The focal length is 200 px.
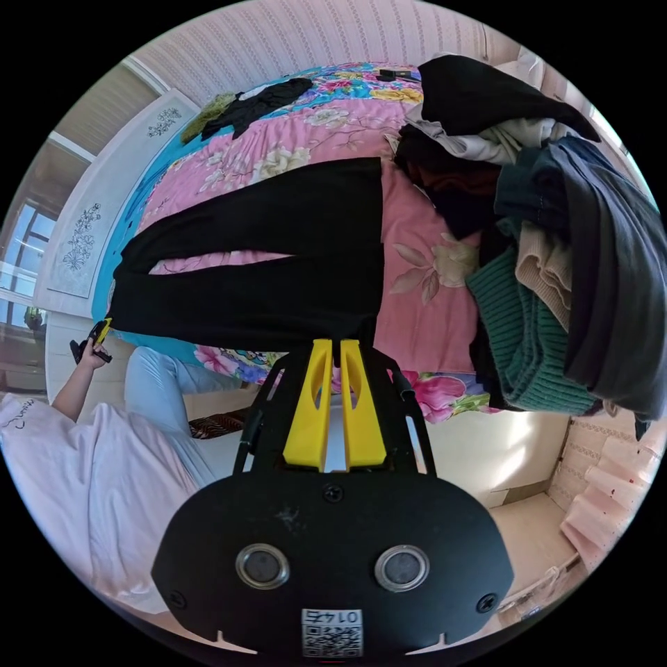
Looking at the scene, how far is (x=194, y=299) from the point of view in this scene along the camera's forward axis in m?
0.347

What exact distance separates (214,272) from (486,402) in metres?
0.579

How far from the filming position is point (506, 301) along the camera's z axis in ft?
0.602

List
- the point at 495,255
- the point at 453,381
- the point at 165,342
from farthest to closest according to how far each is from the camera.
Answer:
the point at 165,342, the point at 453,381, the point at 495,255

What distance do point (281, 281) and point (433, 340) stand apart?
9.87 inches

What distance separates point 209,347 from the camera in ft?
1.200

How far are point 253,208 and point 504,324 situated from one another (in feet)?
1.581

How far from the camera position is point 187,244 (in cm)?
37.4

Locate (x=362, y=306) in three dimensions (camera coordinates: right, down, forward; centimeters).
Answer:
(3.9, -4.8, 27.1)

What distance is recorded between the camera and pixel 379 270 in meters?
0.267

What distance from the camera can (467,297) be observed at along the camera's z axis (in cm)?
24.1

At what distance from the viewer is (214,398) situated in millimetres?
976

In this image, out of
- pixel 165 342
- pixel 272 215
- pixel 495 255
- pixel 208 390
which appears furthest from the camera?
pixel 208 390

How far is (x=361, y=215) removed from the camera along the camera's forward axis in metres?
0.279

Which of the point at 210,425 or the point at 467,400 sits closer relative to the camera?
the point at 467,400

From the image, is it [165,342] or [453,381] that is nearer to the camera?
[453,381]

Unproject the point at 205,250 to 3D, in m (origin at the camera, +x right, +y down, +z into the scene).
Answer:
(-0.293, -0.203, 0.357)

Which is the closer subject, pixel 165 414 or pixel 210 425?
pixel 165 414

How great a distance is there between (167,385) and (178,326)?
0.231 m

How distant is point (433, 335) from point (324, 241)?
0.721 ft

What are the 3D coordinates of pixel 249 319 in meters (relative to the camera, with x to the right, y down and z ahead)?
(-0.147, -0.035, 0.315)

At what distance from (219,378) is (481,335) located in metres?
0.861

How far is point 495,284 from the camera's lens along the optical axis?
195 millimetres
